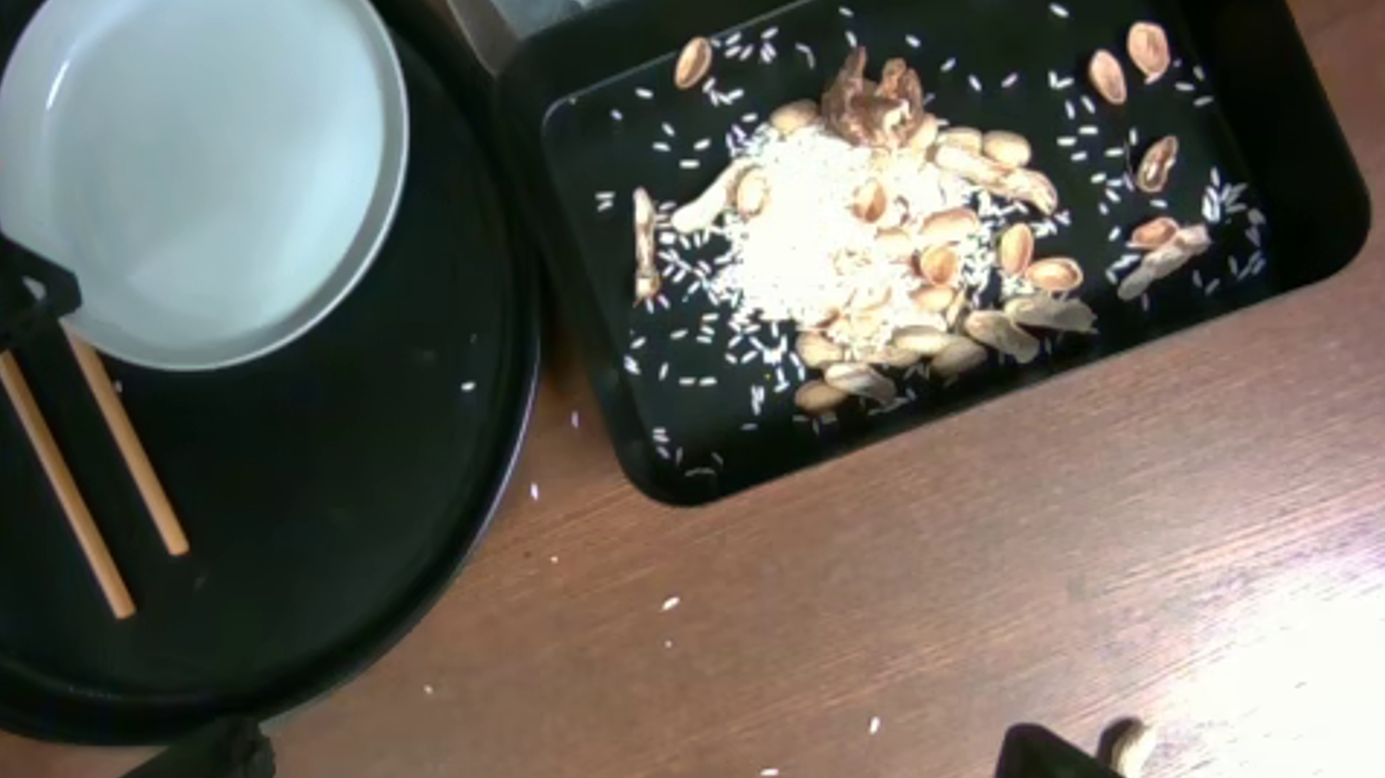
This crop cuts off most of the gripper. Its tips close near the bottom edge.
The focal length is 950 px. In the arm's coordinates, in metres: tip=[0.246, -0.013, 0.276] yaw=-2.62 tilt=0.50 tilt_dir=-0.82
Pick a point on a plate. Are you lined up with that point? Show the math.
Plate: at (204, 91)
Going straight down, the gripper lands at: (716, 552)
Error right in the picture ≈ -0.221 m
Error up in the picture ≈ 0.197 m
Picture right, in the arm's axes = (cos(yaw), sin(yaw)) = (cos(-2.62), sin(-2.62)) = (-0.867, -0.498)
Picture up, in the arm's axes = (-sin(yaw), cos(yaw)) = (0.498, -0.867)
Move = error right · picture right + error up · picture up = -0.221 · (-0.867, -0.498) + 0.197 · (0.498, -0.867) = (0.290, -0.061) m
Goal = tip + move = (0.246, -0.013) + (0.290, -0.061) = (0.536, -0.074) m
Length of the move = √(0.290² + (-0.061)²) = 0.296 m
Lined up (within 0.02 m)? 0.296 ≥ 0.02, so no
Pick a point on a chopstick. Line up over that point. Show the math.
Chopstick: at (94, 370)
Going straight down, the gripper lands at: (716, 552)
Error right in the picture ≈ -0.271 m
Error up in the picture ≈ 0.076 m
Picture right, in the arm's axes = (cos(yaw), sin(yaw)) = (cos(-2.62), sin(-2.62)) = (-0.867, -0.498)
Picture up, in the arm's axes = (-sin(yaw), cos(yaw)) = (0.498, -0.867)
Move = error right · picture right + error up · picture up = -0.271 · (-0.867, -0.498) + 0.076 · (0.498, -0.867) = (0.273, 0.069) m
Goal = tip + move = (0.246, -0.013) + (0.273, 0.069) = (0.519, 0.056) m
Length of the move = √(0.273² + 0.069²) = 0.282 m
Lined up before moving (within 0.02 m)? 0.282 ≥ 0.02, so no
